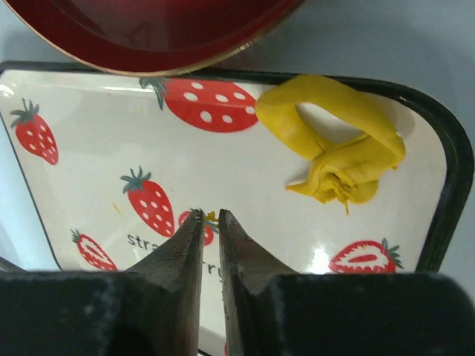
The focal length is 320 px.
Am I, at my fingertips, closer than 20 centimeters to the red plate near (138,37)? Answer yes or no. yes
